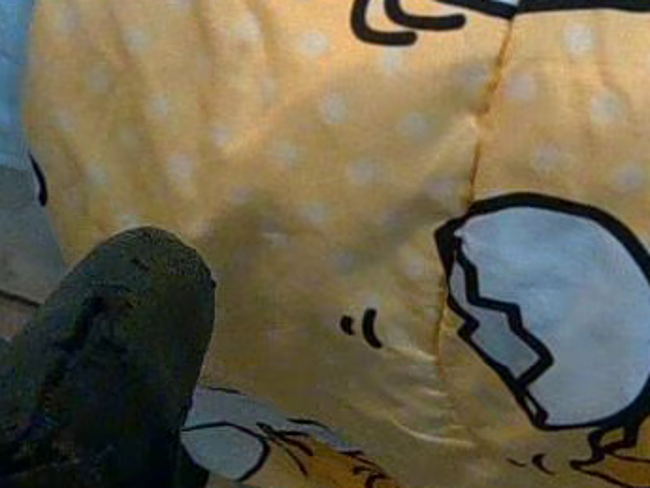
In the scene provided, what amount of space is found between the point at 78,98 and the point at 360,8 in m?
0.134

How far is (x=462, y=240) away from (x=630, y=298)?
0.066 metres

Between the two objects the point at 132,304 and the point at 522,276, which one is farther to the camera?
the point at 522,276

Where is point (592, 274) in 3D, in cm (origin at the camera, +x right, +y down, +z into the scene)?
(9.9, 1.1, 27.2)

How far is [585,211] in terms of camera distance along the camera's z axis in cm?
26.2

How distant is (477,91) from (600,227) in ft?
0.215

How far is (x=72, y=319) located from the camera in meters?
0.074

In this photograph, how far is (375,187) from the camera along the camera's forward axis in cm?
28.6

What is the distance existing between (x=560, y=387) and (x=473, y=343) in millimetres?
40

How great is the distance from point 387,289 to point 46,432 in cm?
25.7

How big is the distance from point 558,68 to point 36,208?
293 millimetres

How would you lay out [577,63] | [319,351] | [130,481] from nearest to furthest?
[130,481] → [577,63] → [319,351]

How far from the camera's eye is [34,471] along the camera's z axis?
0.063 metres

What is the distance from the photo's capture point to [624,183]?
0.831 ft

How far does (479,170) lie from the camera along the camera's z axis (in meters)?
0.273

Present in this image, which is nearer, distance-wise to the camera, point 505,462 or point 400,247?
point 400,247

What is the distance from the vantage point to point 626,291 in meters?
0.270

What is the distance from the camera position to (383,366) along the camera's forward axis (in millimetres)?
353

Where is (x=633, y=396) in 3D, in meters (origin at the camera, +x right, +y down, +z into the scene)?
(0.123, 0.061, 0.293)

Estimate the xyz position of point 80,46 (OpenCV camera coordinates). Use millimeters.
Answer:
(-102, -84, 327)

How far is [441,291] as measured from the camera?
30.9cm

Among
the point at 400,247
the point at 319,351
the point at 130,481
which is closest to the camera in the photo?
the point at 130,481
